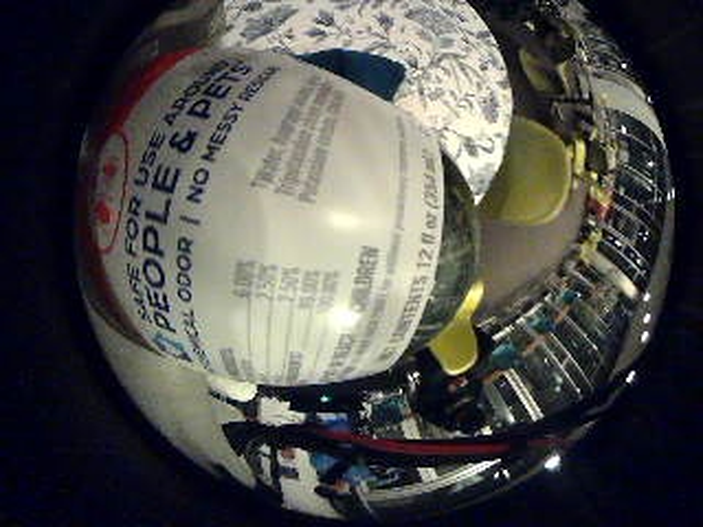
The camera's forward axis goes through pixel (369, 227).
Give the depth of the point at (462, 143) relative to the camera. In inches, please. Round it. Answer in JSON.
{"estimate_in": 13}
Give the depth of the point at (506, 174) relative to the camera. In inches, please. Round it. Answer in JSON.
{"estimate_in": 22}
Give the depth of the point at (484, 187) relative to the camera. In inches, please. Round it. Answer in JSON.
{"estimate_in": 15}
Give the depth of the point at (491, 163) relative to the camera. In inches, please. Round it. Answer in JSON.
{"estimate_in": 14}
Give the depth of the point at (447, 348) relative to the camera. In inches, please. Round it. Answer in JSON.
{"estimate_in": 43}
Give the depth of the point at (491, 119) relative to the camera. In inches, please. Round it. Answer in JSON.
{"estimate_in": 12}
